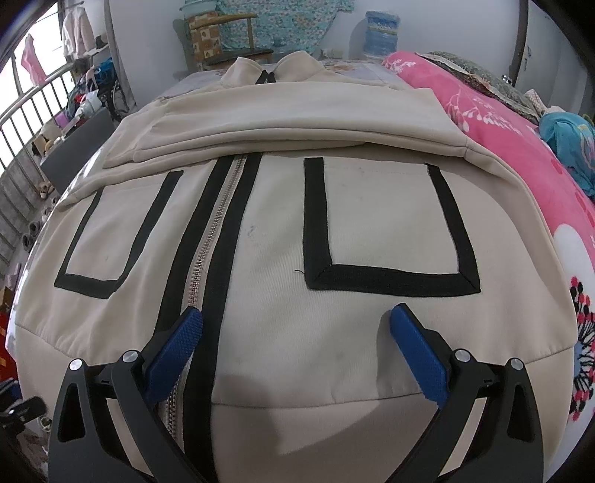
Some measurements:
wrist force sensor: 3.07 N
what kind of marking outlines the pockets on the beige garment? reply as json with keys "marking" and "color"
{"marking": "u-shaped trim", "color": "black"}
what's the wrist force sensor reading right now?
the wrist force sensor reads 3.07 N.
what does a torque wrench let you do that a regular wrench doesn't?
it lets you tighten a bolt or nut to a specific torque.
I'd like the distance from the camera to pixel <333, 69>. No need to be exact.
409 mm
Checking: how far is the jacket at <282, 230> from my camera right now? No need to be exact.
139 mm
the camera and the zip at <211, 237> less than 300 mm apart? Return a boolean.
true
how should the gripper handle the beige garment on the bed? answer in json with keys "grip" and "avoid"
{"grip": "gently pinch a fold of the fabric", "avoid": "snagging the zipper"}
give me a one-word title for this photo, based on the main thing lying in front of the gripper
jacket
